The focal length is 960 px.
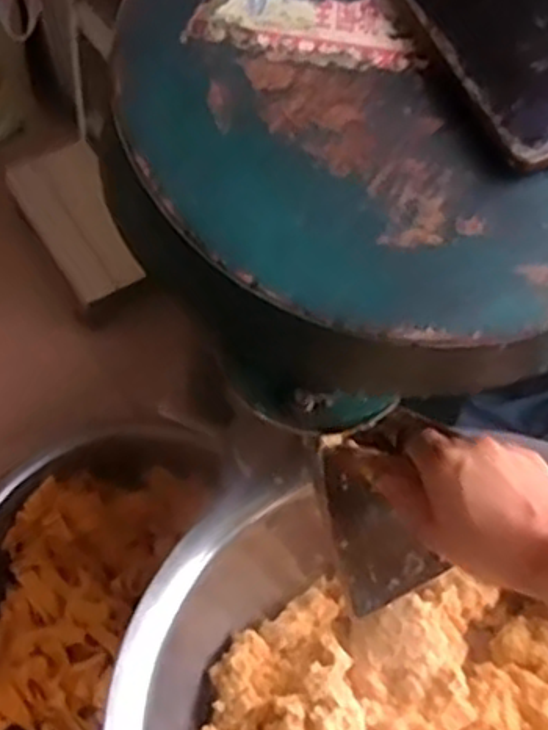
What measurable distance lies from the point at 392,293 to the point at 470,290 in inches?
1.35

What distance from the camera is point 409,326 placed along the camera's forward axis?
0.42m

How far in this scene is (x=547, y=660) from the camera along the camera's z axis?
2.441 ft

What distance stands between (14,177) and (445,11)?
129.8 cm

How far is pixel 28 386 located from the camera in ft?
5.57

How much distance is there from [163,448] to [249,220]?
1.02 m

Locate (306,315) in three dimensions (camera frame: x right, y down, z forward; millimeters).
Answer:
(13, -21, 417)

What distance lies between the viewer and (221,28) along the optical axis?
47.5 centimetres

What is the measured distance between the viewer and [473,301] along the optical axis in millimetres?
432

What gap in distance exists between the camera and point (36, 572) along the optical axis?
55.36 inches

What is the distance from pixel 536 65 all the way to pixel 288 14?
0.12 metres

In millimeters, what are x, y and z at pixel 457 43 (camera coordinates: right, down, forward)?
(89, -158, 481)

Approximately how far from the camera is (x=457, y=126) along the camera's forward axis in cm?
46.7

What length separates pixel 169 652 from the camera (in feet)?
2.34

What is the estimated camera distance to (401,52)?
0.48m

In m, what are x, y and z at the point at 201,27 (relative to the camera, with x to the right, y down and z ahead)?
(-0.037, -0.168, 0.474)
